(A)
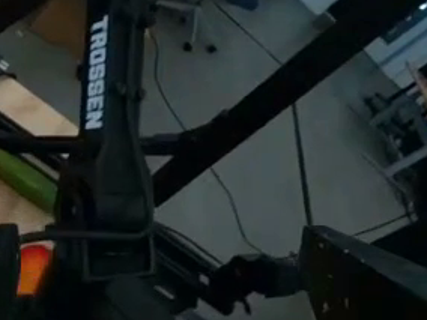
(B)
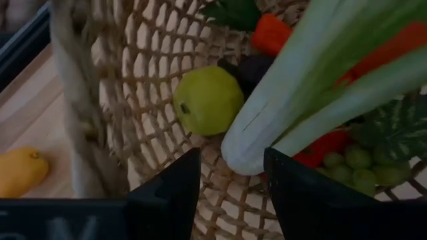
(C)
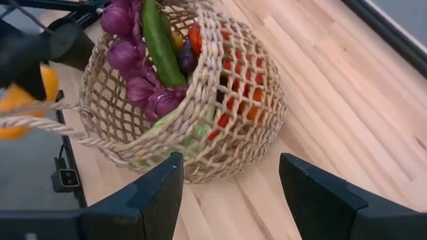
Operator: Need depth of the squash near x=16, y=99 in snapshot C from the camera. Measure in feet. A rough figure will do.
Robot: 1
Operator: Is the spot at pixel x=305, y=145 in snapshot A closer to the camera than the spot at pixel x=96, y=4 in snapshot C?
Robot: No
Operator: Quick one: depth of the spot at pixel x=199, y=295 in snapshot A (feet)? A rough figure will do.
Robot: 3
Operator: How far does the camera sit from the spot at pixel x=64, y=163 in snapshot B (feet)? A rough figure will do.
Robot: 1
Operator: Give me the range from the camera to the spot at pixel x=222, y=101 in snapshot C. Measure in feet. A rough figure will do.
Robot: 1
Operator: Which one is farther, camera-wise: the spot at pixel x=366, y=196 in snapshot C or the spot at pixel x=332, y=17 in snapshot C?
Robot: spot at pixel x=332, y=17 in snapshot C
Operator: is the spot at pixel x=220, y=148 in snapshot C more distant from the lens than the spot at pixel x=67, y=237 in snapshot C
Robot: Yes
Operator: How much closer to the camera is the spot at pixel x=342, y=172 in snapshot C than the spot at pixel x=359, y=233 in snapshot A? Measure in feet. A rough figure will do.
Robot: 11
